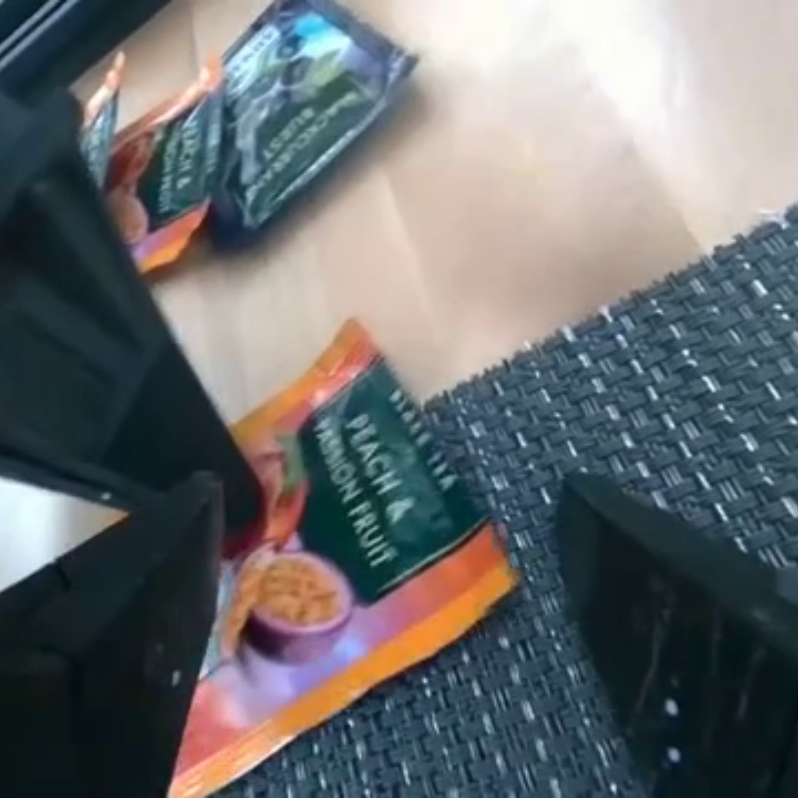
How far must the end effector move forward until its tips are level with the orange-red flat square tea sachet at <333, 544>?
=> 1.3 cm
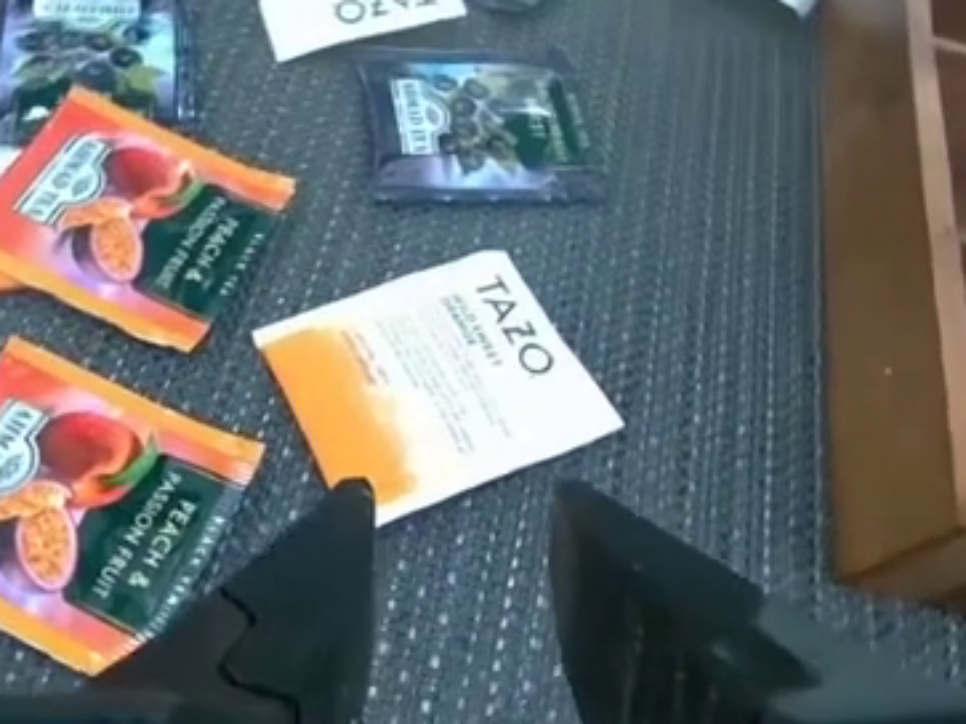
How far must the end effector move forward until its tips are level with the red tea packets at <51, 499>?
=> 9.0 cm
